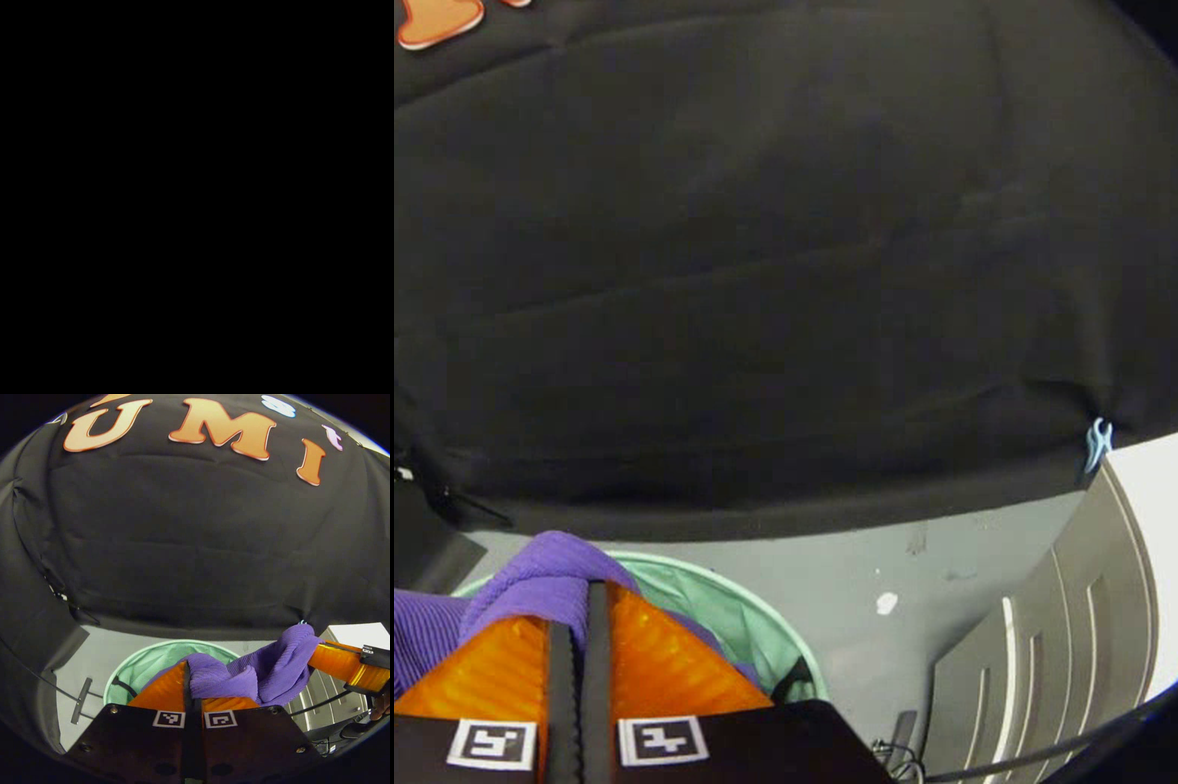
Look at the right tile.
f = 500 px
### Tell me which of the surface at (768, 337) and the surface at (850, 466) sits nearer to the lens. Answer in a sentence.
Of the surface at (850, 466) and the surface at (768, 337), the one nearer the lens is the surface at (768, 337).

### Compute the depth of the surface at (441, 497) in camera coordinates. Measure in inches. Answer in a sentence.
The surface at (441, 497) has a depth from the camera of 31.6 inches.

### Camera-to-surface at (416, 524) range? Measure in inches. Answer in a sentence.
In this image, the depth of the surface at (416, 524) is roughly 30.0 inches.

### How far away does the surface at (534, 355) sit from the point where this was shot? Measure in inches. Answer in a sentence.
From the lens, the surface at (534, 355) is about 25.1 inches away.

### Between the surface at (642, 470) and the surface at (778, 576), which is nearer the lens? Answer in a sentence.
In the comparison between the surface at (778, 576) and the surface at (642, 470), the closer to the camera is the surface at (642, 470).

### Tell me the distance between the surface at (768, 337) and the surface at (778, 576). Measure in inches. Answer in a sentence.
The distance of the surface at (768, 337) from the surface at (778, 576) is about 23.2 inches.

